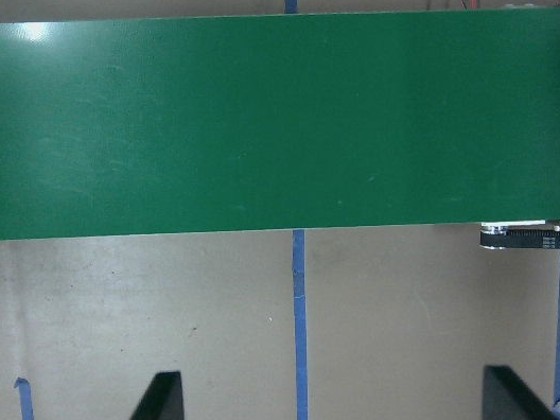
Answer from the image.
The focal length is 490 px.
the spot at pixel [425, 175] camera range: 13.7 inches.
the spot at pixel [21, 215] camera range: 13.8 inches.
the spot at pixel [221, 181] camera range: 13.7 inches.
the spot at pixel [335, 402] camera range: 17.7 inches.
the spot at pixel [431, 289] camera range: 17.1 inches.
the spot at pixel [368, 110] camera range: 13.4 inches.
